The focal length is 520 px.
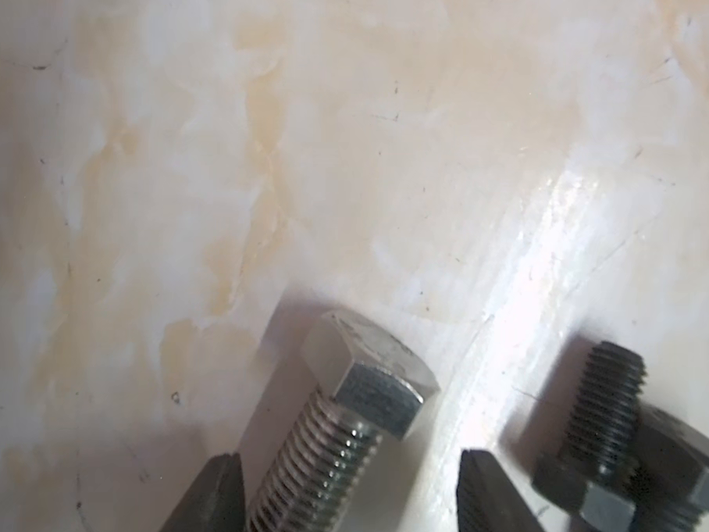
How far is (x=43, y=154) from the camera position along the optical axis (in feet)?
0.334

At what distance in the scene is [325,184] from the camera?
0.360 feet

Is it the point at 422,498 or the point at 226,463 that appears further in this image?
the point at 422,498

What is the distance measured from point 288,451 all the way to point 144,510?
0.034 meters

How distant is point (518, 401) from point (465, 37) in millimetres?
76

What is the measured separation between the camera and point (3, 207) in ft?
0.334

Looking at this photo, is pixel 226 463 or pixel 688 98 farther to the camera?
pixel 688 98

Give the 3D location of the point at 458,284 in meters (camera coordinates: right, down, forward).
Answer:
(0.023, 0.003, 0.116)

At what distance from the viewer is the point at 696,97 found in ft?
0.391

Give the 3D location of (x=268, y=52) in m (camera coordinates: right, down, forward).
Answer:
(-0.018, -0.042, 0.105)

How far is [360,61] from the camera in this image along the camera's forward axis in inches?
4.25

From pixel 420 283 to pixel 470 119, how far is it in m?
0.035

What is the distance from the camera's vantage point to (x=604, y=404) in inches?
4.34

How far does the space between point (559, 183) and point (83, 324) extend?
10.5 cm

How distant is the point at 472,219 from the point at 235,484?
67 millimetres

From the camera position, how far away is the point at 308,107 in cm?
10.8

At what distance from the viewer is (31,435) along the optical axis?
0.352 feet

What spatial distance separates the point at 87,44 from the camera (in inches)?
3.95

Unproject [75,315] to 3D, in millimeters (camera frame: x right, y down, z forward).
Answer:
(-56, 9, 106)

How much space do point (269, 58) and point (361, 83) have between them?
2.0 cm
